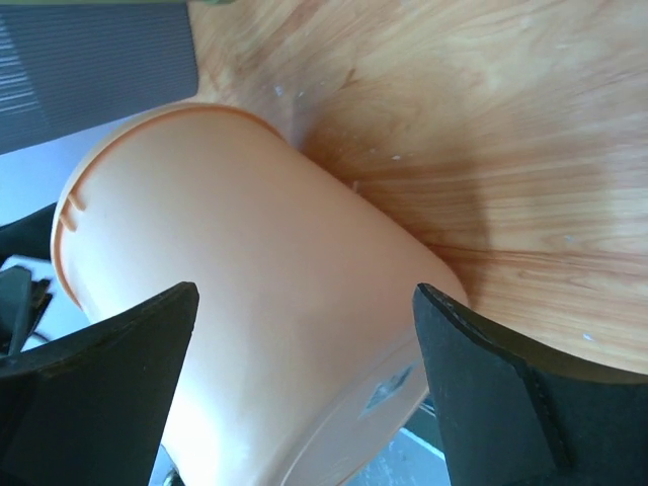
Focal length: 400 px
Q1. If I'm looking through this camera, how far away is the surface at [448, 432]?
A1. 11.3 cm

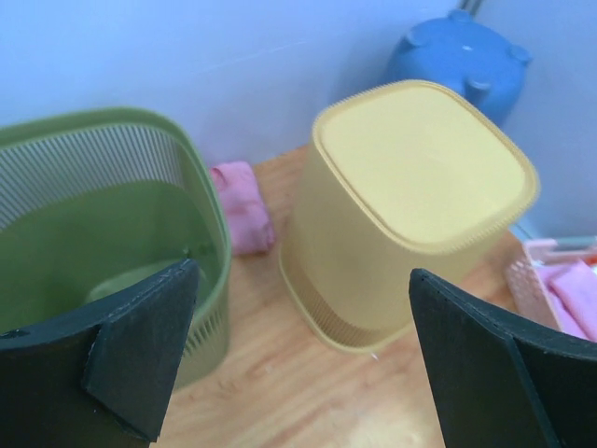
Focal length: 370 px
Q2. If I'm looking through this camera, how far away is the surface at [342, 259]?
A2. 38.5 cm

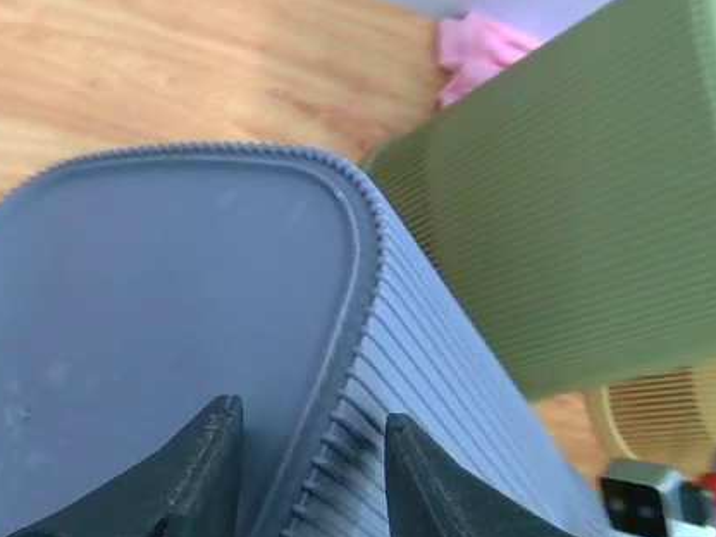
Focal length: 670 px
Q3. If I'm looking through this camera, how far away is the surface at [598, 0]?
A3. 64.6 cm

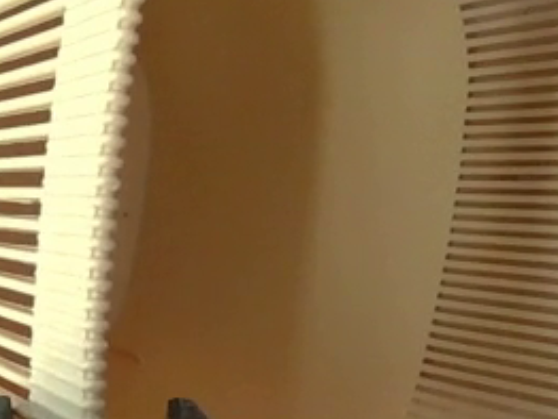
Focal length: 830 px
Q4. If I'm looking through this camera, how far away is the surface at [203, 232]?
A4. 27.1 cm

